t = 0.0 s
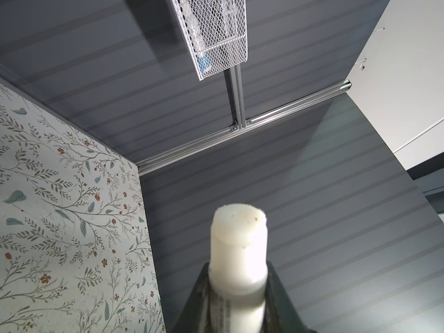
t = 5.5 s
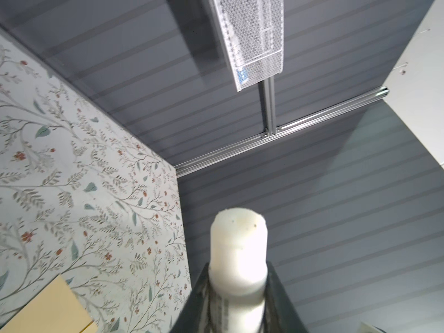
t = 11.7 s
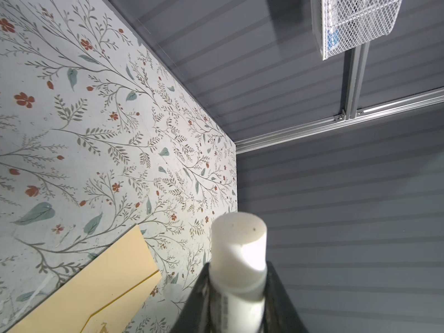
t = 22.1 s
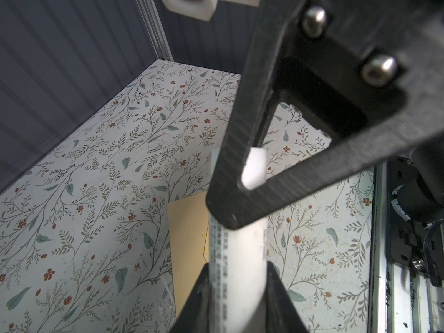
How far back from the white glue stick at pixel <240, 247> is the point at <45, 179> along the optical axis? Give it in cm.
38 cm
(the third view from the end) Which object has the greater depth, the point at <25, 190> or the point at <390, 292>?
the point at <390, 292>
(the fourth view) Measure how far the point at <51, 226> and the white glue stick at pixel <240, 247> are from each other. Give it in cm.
46 cm
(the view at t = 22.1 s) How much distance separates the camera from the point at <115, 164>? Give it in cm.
44 cm
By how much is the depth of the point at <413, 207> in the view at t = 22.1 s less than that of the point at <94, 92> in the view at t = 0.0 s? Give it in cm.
23 cm
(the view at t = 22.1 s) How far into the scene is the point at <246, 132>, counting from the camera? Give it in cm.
6 cm
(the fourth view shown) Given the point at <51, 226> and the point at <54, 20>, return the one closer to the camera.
the point at <51, 226>
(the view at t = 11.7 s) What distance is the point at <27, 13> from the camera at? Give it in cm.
26 cm
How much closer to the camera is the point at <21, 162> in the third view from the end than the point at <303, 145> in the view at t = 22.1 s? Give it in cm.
9 cm
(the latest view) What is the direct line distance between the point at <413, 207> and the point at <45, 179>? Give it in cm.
71 cm
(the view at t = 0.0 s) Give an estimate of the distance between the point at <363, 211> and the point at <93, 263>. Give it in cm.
77 cm
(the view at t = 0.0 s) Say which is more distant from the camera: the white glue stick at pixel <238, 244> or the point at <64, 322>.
the point at <64, 322>
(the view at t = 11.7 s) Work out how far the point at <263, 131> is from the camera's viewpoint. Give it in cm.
77 cm
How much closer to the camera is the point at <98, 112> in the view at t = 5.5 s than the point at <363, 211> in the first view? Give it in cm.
10 cm
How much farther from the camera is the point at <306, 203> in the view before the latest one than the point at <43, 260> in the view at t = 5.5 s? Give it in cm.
35 cm
